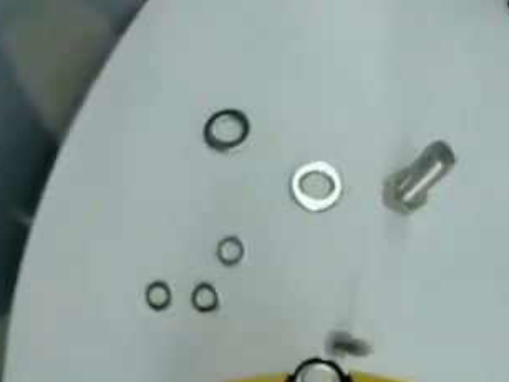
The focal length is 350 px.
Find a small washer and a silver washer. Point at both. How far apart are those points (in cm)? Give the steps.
Small washer: pixel (222, 142), depth ≈ 24.1 cm
Silver washer: pixel (319, 166), depth ≈ 24.1 cm
Difference in the image plane ≈ 7.0 cm
Depth difference = 24.1 - 24.1 = 0.0 cm
Distance = √(difference in the image plane² + depth difference²) = √(7.0² + 0.0²) = 7.0 cm
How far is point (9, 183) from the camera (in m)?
0.208
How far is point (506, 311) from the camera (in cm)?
22.7
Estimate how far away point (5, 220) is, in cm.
20.7
